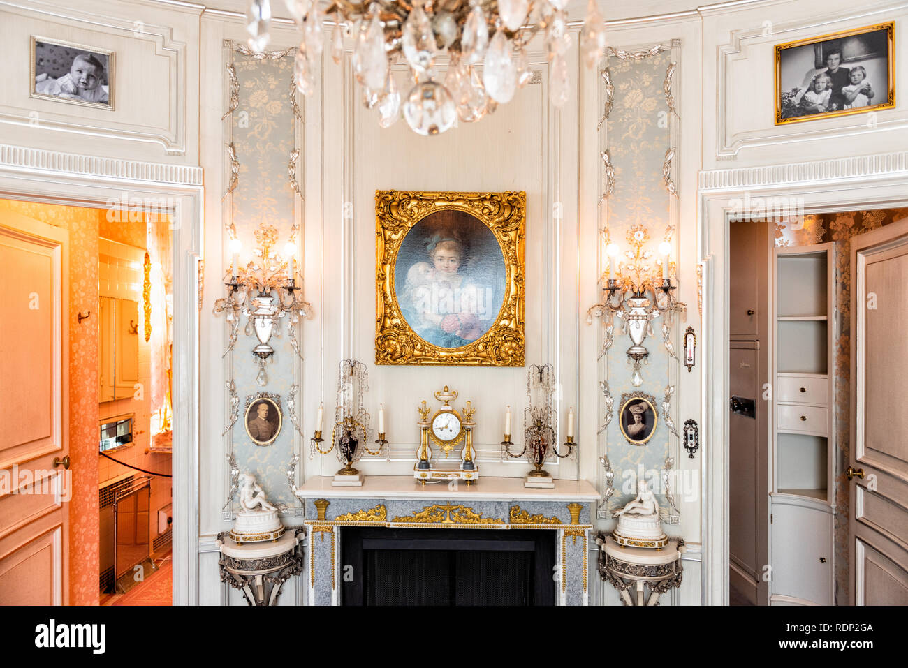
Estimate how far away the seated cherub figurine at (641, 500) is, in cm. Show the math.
Edge pixels: (612, 513), (658, 513)
Real size ≈ 24.7 cm
Size in the image = 658 − 612 = 46 px
Focal length ≈ 520 px
Distance = focal length × real size ÷ size in the image = 520 × 24.7 ÷ 46 = 279.2 cm
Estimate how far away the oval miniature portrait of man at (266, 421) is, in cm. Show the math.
Edge pixels: (263, 397), (263, 445)
Real size ≈ 28.2 cm
Size in the image = 445 − 397 = 48 px
Distance = focal length × real size ÷ size in the image = 520 × 28.2 ÷ 48 = 305.5 cm
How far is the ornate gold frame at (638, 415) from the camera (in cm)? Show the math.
Edge pixels: (637, 391), (637, 445)
Real size ≈ 30.9 cm
Size in the image = 445 − 391 = 54 px
Distance = focal length × real size ÷ size in the image = 520 × 30.9 ÷ 54 = 297.6 cm
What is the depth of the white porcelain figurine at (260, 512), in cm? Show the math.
Edge pixels: (247, 472), (247, 542)
Real size ≈ 38.3 cm
Size in the image = 542 − 472 = 70 px
Distance = focal length × real size ÷ size in the image = 520 × 38.3 ÷ 70 = 284.5 cm
